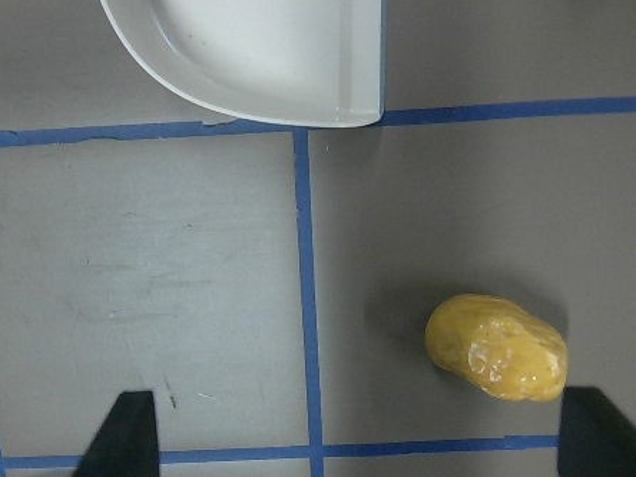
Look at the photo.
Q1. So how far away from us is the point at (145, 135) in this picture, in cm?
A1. 44.0 centimeters

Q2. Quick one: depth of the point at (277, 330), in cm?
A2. 45.8 centimeters

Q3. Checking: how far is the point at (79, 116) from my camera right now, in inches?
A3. 17.3 inches

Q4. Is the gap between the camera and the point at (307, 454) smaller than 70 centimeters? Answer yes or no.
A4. yes

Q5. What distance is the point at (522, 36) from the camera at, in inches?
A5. 17.1 inches

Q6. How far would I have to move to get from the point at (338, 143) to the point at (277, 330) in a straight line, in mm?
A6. 134 millimeters

